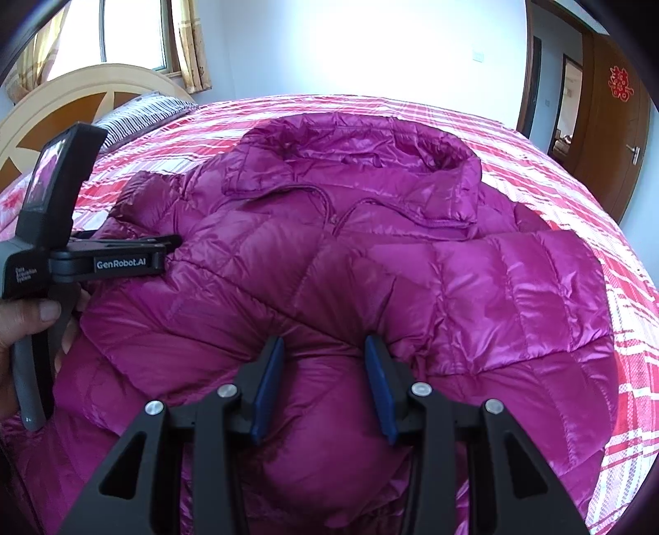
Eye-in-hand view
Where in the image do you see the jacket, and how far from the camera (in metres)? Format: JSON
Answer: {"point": [350, 268], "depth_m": 0.122}
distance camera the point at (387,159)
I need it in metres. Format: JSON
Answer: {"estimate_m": 0.238}
